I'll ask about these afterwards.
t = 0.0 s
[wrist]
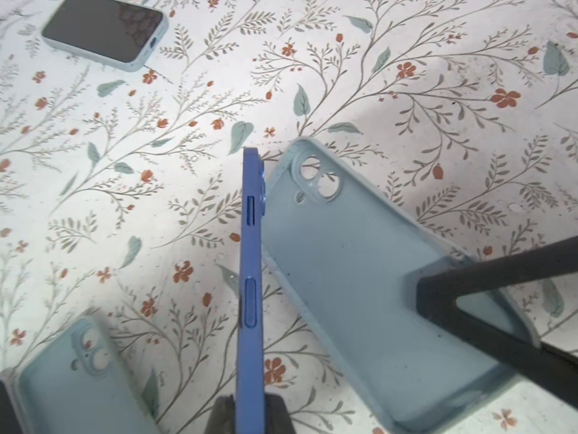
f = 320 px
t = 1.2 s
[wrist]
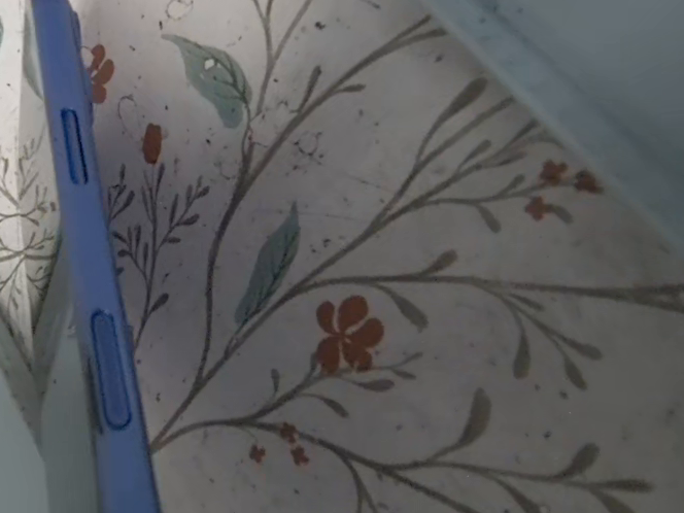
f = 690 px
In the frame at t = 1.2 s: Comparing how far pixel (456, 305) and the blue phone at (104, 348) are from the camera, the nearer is the blue phone at (104, 348).
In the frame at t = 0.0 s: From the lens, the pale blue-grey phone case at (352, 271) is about 17.6 centimetres away.
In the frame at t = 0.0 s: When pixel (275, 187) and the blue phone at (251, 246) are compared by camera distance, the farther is pixel (275, 187).
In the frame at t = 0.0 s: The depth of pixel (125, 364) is 21.4 centimetres.
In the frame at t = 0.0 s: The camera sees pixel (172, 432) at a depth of 19.6 centimetres.
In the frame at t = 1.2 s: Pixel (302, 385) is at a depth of 15.5 centimetres.
